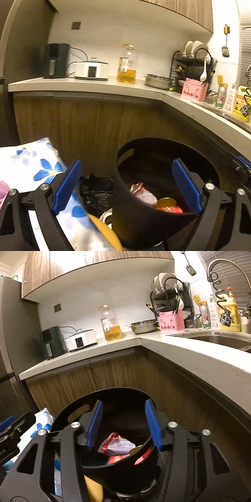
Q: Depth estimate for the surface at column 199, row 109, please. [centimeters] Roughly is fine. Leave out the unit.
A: 40
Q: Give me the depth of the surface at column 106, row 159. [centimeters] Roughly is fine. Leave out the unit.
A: 86
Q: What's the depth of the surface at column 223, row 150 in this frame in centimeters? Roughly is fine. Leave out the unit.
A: 30
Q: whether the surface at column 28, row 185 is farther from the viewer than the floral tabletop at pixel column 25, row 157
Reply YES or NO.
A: NO
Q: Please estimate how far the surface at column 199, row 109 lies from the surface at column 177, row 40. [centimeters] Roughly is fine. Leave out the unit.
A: 118
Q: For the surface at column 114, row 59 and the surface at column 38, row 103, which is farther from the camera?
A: surface at column 114, row 59
